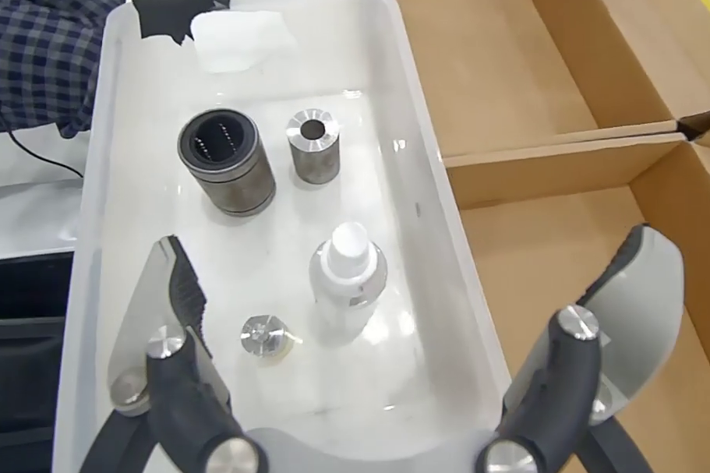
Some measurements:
Could you tell me how long the silver metal cylinder at (219, 146) is in the real world (centimetres)? Reply in plain English. Answer: It's 7.9 centimeters long.
the silver metal cylinder at (219, 146), width
Give it in centimetres. Reply in plain English. Answer: Close to 4.8 centimeters.
Depth to the silver metal cylinder at (219, 146), please. Give it in centimetres. Reply in plain English. Answer: It's about 26.9 centimeters away.
